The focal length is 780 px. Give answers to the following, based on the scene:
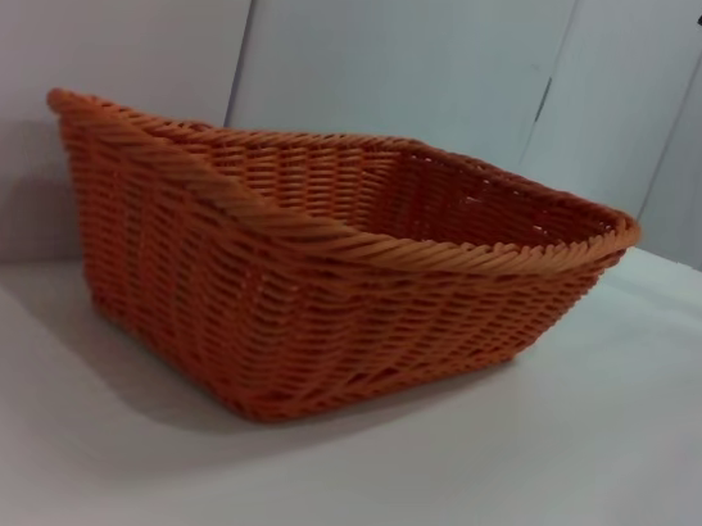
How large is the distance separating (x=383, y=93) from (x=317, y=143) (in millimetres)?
137

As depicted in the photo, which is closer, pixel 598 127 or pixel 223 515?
pixel 223 515

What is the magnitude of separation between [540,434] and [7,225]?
0.32 meters

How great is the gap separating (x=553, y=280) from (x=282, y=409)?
0.526ft

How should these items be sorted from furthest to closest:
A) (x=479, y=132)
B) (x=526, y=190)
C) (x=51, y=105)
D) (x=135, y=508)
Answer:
1. (x=479, y=132)
2. (x=526, y=190)
3. (x=51, y=105)
4. (x=135, y=508)

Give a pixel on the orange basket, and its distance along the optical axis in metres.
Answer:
[325,288], 0.300 metres

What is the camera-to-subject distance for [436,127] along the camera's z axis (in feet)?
2.35

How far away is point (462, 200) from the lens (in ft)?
1.86

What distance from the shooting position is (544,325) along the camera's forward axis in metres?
0.47

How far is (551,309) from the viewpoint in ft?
1.48

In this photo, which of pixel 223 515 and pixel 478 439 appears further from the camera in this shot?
pixel 478 439

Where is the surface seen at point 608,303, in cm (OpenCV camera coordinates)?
(22.7, 3.6, 69.6)

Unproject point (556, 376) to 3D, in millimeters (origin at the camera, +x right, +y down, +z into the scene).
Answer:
(129, 72, 497)

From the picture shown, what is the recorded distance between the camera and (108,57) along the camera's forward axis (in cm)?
45.2

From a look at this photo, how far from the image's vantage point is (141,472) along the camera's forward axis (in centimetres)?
29.4

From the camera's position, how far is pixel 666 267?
35.72 inches

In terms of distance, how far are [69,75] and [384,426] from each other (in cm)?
26.1

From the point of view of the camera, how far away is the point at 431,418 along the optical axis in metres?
0.40
